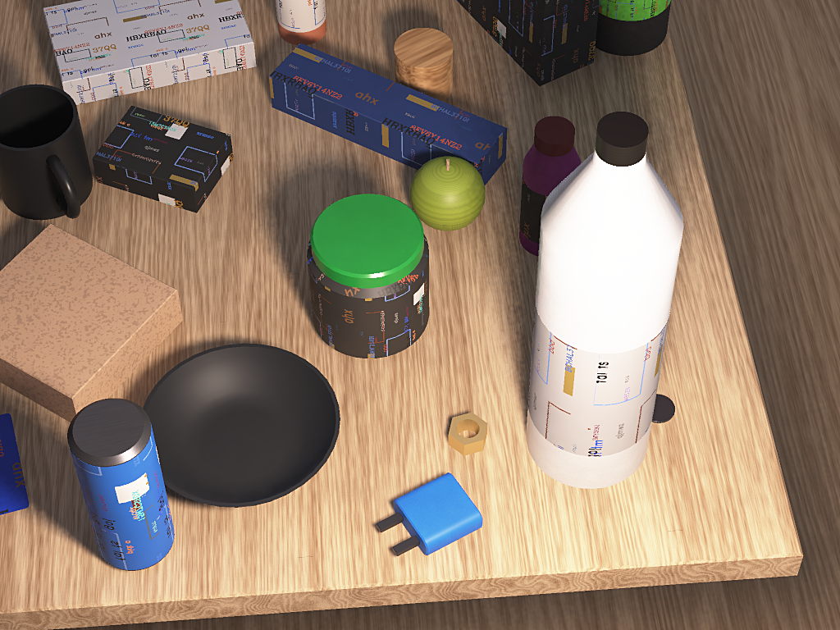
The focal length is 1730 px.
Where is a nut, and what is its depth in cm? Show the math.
Position in the image: (467, 425)
Edge pixels: (467, 413), (467, 454)
Span in pixels = 454 − 413 = 41 px
Physical span ≈ 3.0 cm
Depth = focal length × physical span ÷ span in pixels = 1730 × 3.0 ÷ 41 = 126.6 cm
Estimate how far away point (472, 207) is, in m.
1.34
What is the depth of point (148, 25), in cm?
149.1
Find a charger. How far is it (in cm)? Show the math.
Position in the image: (433, 516)
Edge pixels: (413, 490), (442, 546)
Span in pixels = √((442 − 413)² + (546 − 490)²) = 63 px
Physical span ≈ 4.5 cm
Depth = focal length × physical span ÷ span in pixels = 1730 × 4.5 ÷ 63 = 123.6 cm
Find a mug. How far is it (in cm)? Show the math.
Position in the image: (47, 167)
Edge pixels: (46, 85), (46, 219)
Span in pixels = 219 − 85 = 134 px
Physical span ≈ 10.6 cm
Depth = focal length × physical span ÷ span in pixels = 1730 × 10.6 ÷ 134 = 136.9 cm
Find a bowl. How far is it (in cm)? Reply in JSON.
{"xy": [242, 424], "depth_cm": 125.3}
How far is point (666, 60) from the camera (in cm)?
150.1
